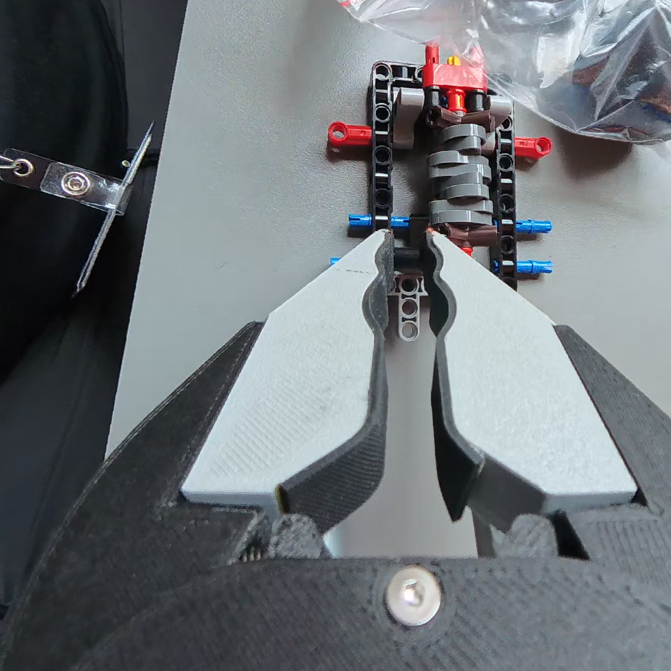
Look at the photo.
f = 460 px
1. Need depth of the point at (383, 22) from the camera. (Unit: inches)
4.9 inches
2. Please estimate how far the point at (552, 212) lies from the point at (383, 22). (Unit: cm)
9.9 centimeters
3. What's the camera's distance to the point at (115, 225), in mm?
267 millimeters
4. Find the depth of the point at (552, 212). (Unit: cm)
17.1 centimeters
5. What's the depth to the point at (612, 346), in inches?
6.8 inches
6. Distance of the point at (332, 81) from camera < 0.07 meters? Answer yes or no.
no
